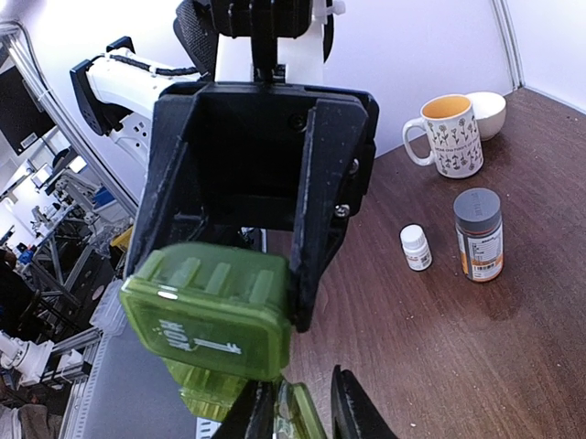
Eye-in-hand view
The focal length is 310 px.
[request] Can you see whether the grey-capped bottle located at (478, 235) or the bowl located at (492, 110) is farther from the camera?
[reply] The bowl is deeper.
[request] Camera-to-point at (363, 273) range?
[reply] I'd say 17.2 inches.
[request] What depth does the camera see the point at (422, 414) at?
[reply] Somewhere near 10.0 inches.
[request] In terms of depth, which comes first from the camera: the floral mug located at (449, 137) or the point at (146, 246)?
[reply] The point at (146, 246) is nearer the lens.
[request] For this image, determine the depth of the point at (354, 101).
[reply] I'd estimate 4.4 inches.
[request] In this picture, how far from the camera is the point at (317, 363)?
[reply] The point at (317, 363) sits about 14.2 inches away.
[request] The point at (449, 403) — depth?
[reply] 9.8 inches from the camera.
